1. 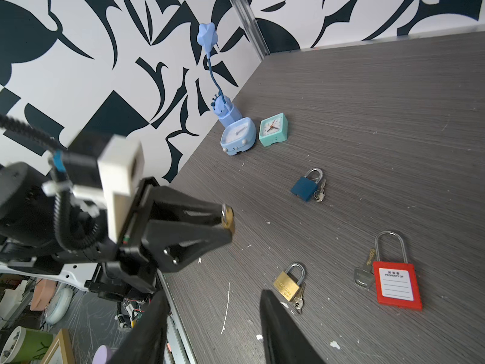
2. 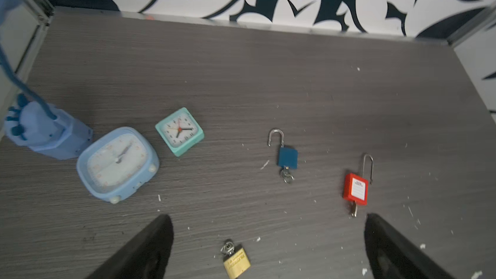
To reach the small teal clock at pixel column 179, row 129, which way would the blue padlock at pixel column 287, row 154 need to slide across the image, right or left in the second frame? left
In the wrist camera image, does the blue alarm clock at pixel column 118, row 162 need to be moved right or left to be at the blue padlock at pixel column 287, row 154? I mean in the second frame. right
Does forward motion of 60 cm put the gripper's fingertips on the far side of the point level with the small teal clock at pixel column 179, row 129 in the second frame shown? Yes.
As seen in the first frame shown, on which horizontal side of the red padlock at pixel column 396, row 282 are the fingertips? left
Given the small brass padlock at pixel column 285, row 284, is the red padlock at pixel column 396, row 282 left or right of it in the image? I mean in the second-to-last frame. right
